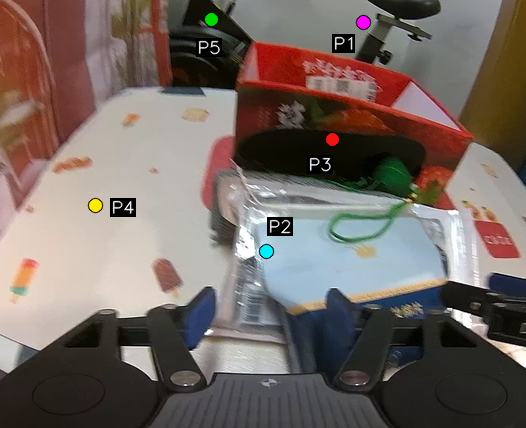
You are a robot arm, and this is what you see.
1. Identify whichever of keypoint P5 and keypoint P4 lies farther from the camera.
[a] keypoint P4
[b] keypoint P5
b
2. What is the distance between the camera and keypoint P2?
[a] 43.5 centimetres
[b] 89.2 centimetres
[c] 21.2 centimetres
c
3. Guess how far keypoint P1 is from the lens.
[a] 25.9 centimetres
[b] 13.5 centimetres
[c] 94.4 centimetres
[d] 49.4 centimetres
c
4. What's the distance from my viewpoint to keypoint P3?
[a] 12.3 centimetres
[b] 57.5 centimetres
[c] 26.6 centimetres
c
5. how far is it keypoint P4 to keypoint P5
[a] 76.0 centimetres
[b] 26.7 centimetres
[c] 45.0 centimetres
a
